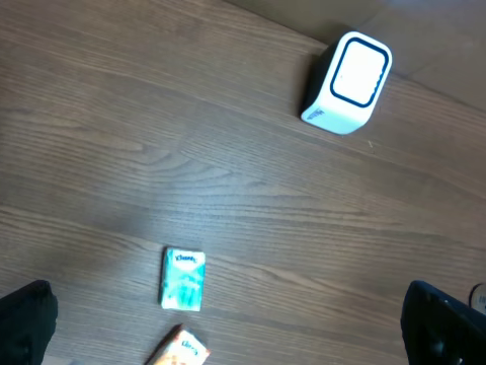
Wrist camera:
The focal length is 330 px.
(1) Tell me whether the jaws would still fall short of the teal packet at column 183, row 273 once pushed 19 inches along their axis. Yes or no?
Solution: no
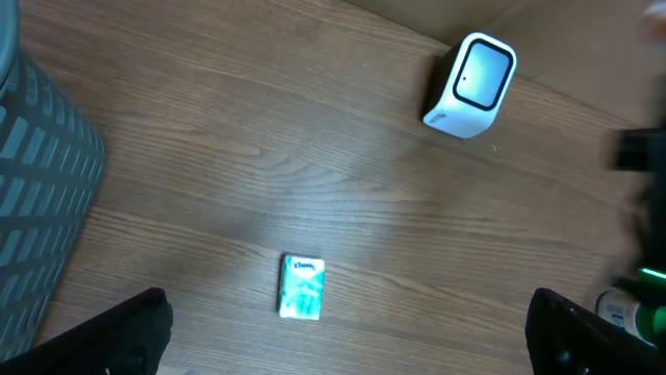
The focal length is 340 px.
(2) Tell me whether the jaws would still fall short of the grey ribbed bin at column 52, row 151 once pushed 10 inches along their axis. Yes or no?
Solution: no
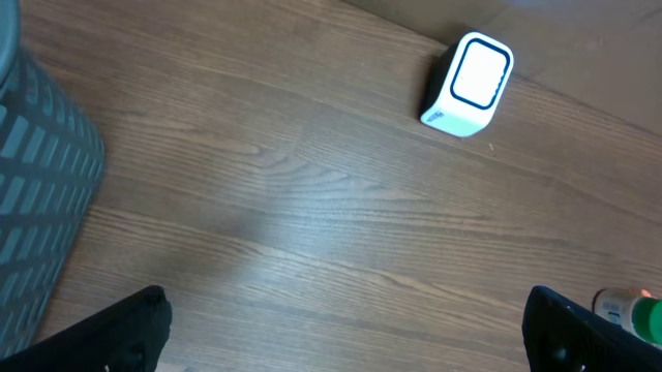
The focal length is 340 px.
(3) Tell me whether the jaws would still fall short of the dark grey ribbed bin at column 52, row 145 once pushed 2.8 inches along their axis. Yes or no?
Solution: yes
